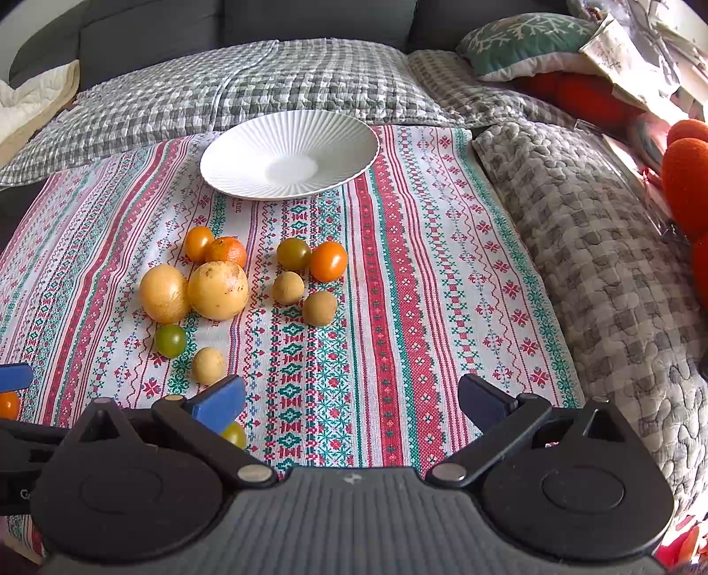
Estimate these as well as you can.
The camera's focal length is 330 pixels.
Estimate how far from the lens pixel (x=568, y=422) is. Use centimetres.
7.2 centimetres
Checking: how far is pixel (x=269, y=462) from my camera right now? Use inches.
7.8 inches
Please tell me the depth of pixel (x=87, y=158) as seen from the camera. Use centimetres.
43.4 centimetres
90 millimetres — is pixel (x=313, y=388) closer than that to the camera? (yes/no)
No
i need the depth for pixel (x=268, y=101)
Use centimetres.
44.3 centimetres
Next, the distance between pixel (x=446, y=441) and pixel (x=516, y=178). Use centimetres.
33.2 centimetres
